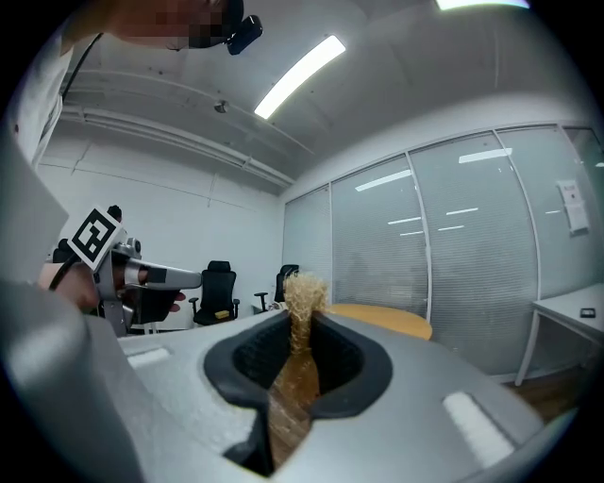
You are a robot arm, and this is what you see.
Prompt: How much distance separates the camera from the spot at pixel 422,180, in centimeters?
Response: 115.5 centimeters

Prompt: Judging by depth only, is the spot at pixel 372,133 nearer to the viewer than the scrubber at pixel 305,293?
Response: no

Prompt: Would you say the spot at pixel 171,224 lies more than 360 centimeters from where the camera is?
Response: no

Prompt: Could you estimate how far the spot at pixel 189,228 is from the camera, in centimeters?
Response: 182.1 centimeters

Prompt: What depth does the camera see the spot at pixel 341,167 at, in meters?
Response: 1.942 meters

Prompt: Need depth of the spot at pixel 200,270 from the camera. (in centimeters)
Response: 186.5 centimeters

